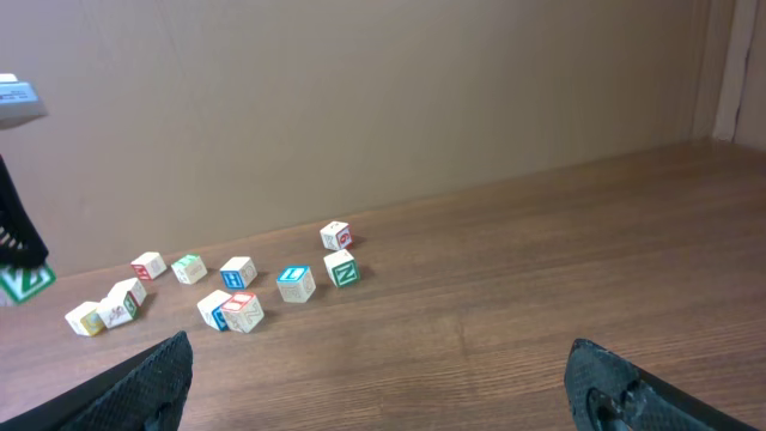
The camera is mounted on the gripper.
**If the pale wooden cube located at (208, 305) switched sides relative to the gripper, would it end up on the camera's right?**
Yes.

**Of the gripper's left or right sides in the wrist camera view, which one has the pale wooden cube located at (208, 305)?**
Left.

